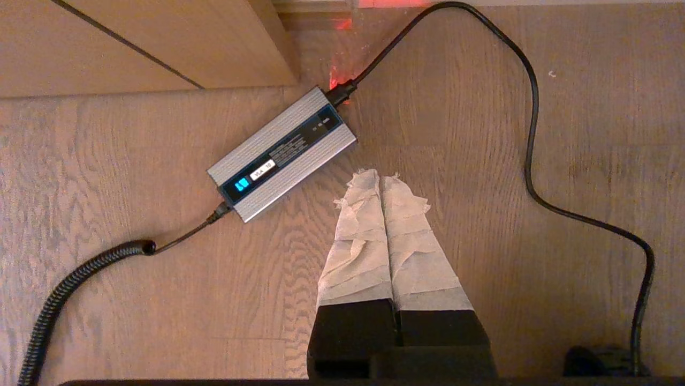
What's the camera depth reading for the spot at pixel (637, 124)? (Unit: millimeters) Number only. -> 565
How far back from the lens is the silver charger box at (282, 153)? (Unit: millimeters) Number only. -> 538
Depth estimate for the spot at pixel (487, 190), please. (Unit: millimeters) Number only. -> 577
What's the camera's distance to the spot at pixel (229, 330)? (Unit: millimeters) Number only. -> 604
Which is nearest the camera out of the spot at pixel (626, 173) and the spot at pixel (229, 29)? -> spot at pixel (229, 29)
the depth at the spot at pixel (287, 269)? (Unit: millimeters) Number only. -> 595
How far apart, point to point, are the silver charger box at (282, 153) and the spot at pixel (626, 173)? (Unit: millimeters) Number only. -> 563
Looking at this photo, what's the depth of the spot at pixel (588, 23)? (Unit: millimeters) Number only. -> 564
